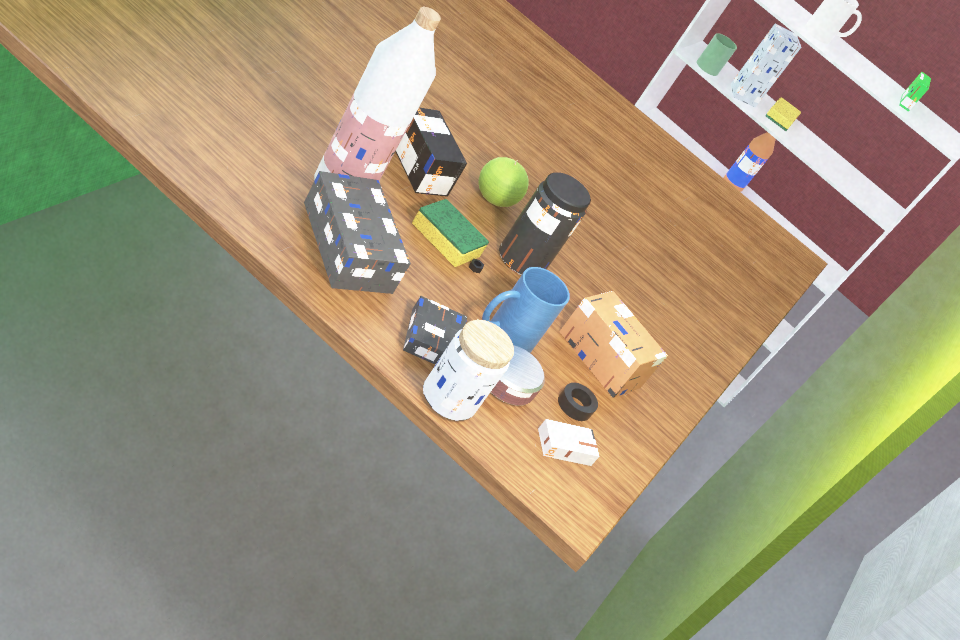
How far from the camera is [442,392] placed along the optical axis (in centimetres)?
142.7

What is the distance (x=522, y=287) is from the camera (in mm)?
1545

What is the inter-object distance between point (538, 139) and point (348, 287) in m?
0.654

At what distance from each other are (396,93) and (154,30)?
0.458 meters

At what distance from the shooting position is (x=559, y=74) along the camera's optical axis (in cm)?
226.7

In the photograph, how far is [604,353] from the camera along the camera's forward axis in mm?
1634

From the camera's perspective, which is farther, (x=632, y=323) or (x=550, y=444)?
(x=632, y=323)

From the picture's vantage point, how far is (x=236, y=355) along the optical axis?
8.313 ft

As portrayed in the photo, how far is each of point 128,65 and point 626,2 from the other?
9.245ft

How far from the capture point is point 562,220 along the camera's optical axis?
1662 mm

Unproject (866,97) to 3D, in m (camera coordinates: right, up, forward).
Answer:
(1.281, 0.737, 3.787)

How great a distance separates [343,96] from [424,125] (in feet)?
0.562

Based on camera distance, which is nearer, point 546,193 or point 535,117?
point 546,193

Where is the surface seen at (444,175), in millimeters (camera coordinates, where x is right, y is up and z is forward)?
(-54, 222, 1753)

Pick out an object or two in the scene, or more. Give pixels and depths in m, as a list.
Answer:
- box (568, 442): 1.494 m

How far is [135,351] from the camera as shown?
2410 millimetres

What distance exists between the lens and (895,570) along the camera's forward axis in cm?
271.8

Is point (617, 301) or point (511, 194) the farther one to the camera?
point (511, 194)
